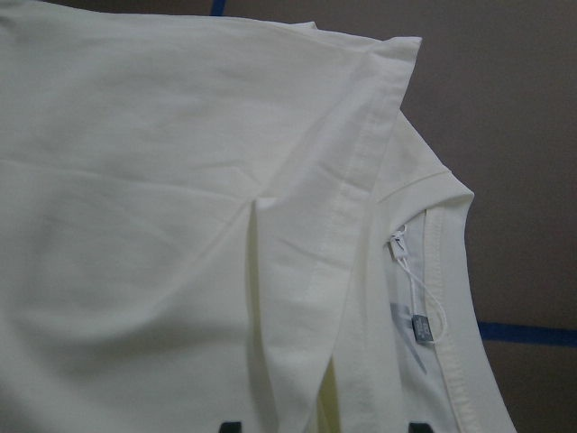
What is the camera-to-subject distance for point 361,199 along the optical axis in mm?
247

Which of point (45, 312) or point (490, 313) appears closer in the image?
point (45, 312)

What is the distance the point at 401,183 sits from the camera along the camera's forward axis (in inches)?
10.67

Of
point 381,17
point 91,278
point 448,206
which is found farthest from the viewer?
point 381,17

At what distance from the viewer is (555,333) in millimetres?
234

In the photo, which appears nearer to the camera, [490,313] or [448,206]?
[490,313]

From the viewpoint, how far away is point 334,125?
26.7 cm

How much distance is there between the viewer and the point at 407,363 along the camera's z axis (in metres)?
0.214

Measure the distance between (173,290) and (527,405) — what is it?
0.191 metres

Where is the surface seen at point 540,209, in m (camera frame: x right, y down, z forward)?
(0.166, -0.004, 0.275)

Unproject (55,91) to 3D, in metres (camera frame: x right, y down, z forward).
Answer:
(-0.148, -0.078, 0.264)

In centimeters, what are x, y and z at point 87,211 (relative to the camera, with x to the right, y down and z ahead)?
(-11.2, -0.2, 23.1)

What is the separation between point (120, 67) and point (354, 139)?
0.163 metres

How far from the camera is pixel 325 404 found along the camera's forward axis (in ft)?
0.635

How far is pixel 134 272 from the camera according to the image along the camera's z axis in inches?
8.47

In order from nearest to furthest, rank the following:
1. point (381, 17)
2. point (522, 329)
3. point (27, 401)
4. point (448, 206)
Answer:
point (27, 401), point (522, 329), point (448, 206), point (381, 17)

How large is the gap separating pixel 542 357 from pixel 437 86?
0.202 meters

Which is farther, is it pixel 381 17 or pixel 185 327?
pixel 381 17

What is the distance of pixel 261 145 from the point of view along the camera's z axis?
10.39 inches

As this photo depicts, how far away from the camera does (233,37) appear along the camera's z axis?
0.304 m

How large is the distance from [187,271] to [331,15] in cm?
25.1

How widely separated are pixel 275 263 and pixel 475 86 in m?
0.225

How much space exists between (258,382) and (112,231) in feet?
0.365
